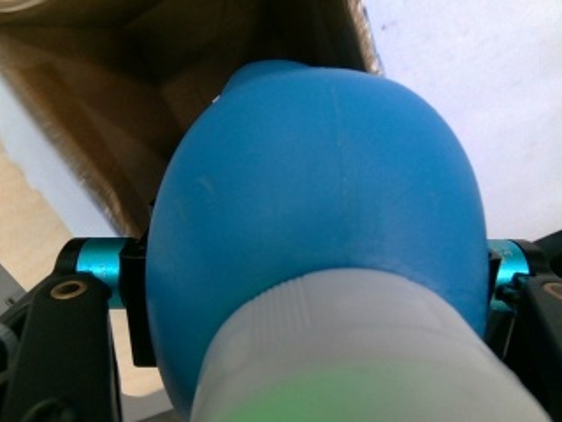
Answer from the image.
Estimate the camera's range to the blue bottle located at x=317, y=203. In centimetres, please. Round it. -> 8
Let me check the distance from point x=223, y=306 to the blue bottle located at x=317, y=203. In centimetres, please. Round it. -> 3
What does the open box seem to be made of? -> It seems to be made of cardboard.
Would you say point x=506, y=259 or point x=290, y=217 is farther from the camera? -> point x=506, y=259
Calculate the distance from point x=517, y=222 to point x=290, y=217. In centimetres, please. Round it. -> 33
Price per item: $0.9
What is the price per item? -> The price per item is $0.9.
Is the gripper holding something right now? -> Yes, it is.
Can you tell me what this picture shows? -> A robot gripper is holding a rounded blue container with a translucent whitish cap, next to an open brown box.
